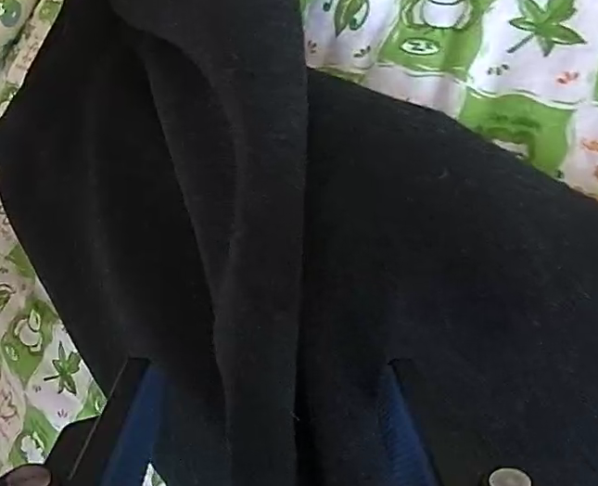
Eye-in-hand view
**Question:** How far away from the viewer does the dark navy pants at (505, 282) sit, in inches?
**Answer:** 5.0 inches

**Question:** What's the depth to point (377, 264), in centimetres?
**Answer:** 14.5 centimetres

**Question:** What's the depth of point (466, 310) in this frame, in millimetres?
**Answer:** 131 millimetres

